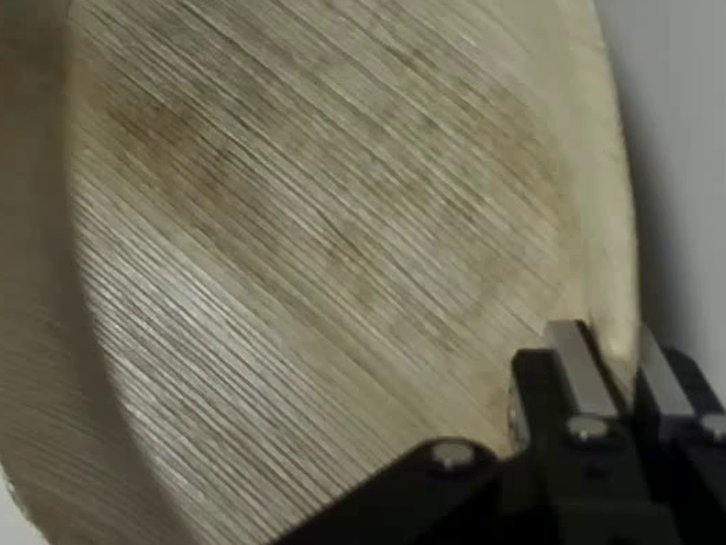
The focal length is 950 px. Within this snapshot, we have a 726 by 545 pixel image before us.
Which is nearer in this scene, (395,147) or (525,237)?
(525,237)

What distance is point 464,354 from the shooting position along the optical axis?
8.49 inches

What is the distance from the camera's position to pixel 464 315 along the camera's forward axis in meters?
0.215

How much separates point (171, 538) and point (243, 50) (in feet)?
0.446

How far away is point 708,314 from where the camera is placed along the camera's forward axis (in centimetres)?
18.3

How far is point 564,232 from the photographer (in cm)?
19.1

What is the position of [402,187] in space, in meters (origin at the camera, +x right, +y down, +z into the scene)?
(0.010, -0.020, 0.224)

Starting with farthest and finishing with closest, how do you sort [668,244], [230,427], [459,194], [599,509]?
[230,427], [459,194], [668,244], [599,509]

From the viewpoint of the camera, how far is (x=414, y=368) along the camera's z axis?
22.6 cm

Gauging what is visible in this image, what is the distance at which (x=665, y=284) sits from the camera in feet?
0.620

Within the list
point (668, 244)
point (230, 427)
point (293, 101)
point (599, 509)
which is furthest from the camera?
point (230, 427)

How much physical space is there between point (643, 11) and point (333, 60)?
0.078 m

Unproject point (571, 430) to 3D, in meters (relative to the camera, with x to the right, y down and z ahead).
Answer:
(0.027, 0.021, 0.122)

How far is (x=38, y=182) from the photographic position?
28.4cm

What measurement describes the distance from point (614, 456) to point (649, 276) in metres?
0.084

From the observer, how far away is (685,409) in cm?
13.1

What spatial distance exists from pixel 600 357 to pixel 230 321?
0.436 ft

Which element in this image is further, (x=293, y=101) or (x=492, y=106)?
(x=293, y=101)

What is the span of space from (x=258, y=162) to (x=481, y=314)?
0.078 metres

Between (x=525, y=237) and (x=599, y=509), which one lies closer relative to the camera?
(x=599, y=509)

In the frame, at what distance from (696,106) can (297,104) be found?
10.3 centimetres

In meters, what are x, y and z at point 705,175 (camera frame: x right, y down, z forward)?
(0.066, -0.019, 0.178)

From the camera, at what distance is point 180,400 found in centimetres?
27.3
